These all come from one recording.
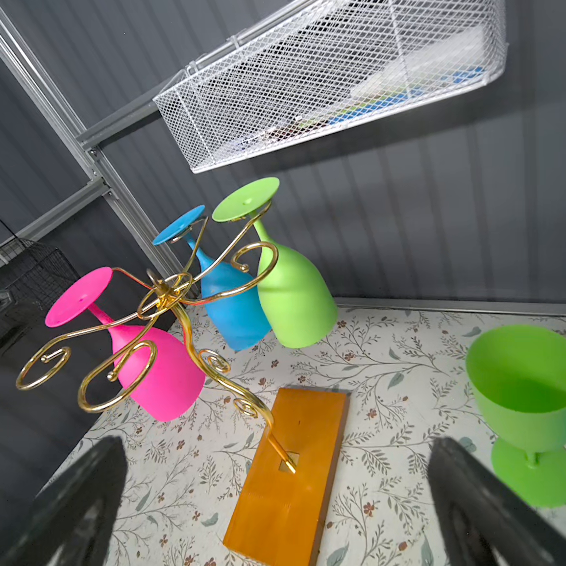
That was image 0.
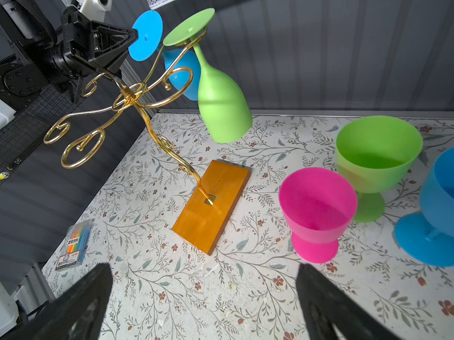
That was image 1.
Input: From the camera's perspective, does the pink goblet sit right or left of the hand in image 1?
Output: Right
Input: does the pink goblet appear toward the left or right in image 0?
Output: Left
